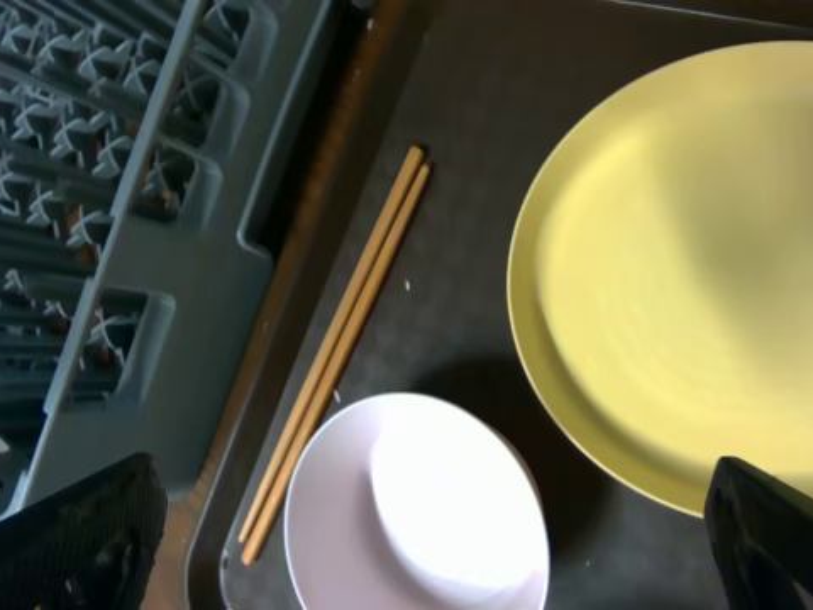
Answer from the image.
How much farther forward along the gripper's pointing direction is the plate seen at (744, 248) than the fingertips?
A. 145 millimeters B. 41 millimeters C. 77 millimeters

A. 145 millimeters

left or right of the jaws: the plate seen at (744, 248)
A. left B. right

B. right

